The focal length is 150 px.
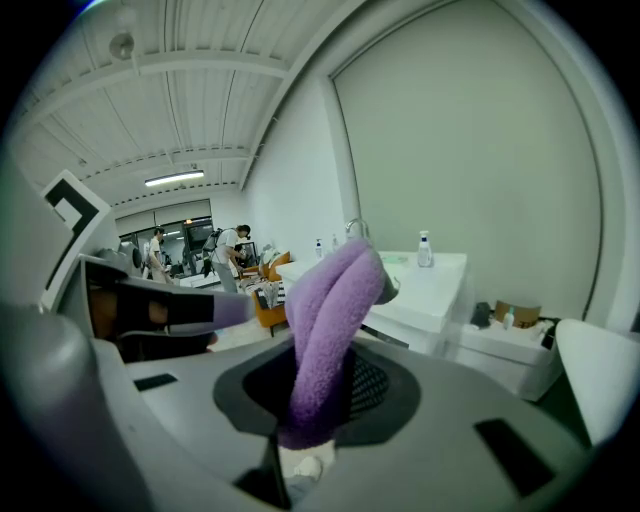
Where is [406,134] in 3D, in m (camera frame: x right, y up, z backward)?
(0.539, 0.785, -0.726)

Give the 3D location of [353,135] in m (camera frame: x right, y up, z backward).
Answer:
(0.266, 1.019, -1.042)

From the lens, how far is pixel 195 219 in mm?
3633

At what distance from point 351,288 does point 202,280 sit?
16.508 ft

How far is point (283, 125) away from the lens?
5.141ft

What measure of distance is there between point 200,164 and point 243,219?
6.499 ft

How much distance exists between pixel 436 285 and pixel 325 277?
478 millimetres

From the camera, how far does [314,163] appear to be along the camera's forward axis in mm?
1259

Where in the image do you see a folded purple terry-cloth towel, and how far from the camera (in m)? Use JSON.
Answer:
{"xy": [328, 300], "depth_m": 0.084}

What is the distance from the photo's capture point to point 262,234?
3081 mm

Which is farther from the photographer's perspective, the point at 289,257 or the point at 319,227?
the point at 289,257

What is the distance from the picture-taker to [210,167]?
8.939 feet

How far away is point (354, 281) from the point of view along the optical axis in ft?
0.27

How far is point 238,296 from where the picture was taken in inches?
4.33

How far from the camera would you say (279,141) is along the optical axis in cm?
173.1

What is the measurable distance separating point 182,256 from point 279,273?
4.50 m

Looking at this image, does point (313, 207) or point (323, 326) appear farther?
point (313, 207)

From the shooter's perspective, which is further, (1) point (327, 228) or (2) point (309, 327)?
(1) point (327, 228)
